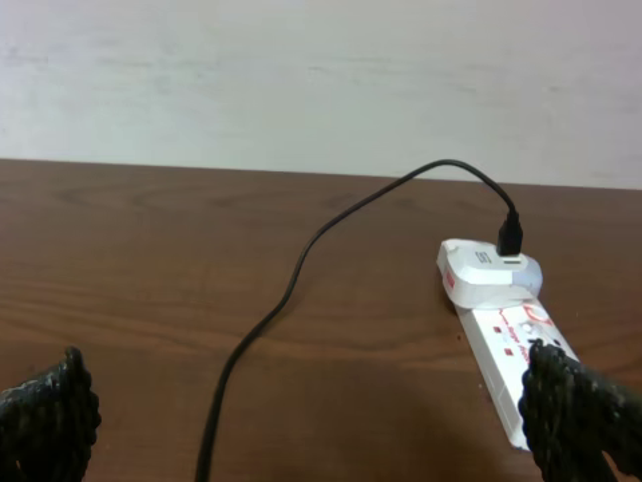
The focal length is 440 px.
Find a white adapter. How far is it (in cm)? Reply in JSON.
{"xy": [490, 283], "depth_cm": 32.0}
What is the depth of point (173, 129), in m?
0.59
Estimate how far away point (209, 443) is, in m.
0.26
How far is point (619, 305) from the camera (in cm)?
38.2
